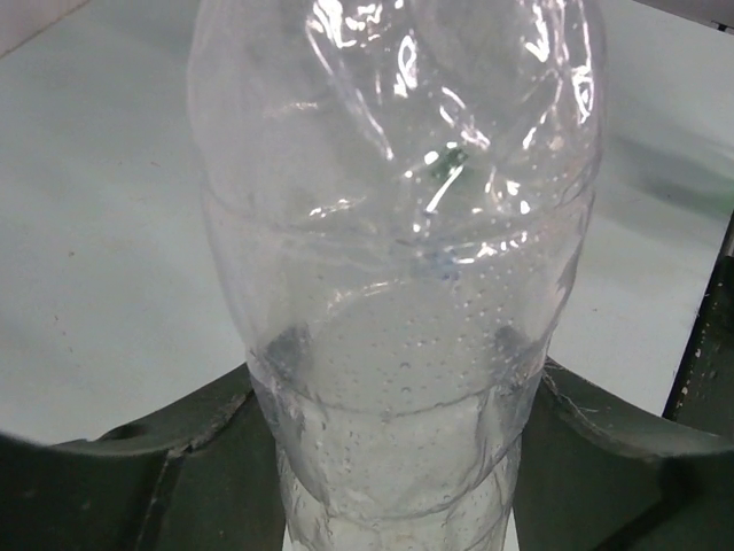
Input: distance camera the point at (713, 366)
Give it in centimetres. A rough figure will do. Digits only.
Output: 34
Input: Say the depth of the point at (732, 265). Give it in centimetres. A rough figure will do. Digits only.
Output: 38
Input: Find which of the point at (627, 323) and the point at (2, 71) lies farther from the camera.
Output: point at (2, 71)
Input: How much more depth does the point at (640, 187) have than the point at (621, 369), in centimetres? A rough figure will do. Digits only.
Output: 8
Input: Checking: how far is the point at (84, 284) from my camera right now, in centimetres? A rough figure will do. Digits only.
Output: 41
